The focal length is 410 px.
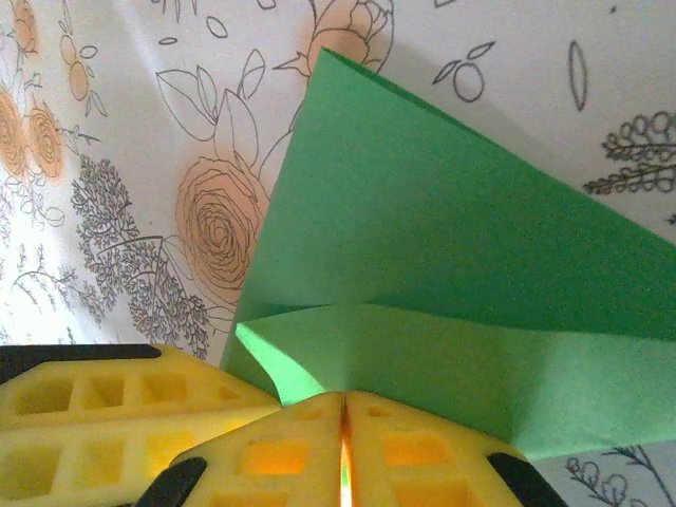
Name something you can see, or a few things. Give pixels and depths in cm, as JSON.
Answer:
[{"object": "paper", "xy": [443, 243], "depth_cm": 6.6}]

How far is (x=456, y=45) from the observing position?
0.061 meters

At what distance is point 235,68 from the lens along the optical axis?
8.9 cm

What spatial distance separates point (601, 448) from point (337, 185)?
0.060 m

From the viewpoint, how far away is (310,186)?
0.263 feet

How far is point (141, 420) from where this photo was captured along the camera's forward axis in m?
0.086

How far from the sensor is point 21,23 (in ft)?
0.478

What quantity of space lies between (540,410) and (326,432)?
34 millimetres

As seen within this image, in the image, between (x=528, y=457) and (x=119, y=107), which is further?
(x=119, y=107)

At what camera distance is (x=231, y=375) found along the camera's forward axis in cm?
11.0

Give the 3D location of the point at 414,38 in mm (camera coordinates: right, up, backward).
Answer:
(12, 34, -65)

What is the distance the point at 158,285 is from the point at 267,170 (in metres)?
0.066

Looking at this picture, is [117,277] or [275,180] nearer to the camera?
[275,180]

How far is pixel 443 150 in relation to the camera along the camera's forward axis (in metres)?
0.064

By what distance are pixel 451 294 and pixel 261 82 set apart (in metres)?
0.058

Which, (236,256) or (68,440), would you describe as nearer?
(68,440)

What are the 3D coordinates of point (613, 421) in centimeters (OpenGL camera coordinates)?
(3.9, -2.4, -5.8)

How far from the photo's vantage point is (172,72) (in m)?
0.102
